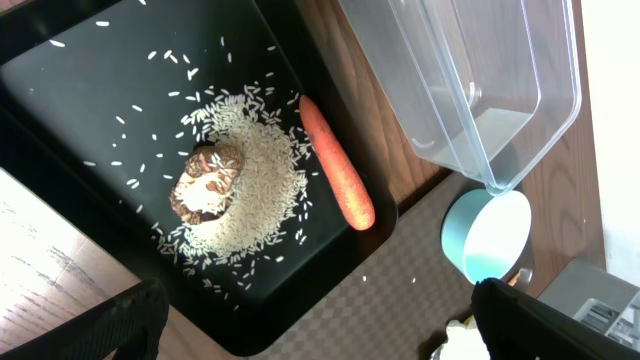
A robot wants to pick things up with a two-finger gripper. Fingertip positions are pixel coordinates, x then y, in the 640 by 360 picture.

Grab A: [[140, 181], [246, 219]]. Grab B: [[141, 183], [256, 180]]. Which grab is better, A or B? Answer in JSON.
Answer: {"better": "A", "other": "slips"}

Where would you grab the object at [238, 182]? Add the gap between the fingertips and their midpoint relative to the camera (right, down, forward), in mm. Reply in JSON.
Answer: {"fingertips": [[212, 129], [224, 224]], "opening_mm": 77, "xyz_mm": [-79, -1, 249]}

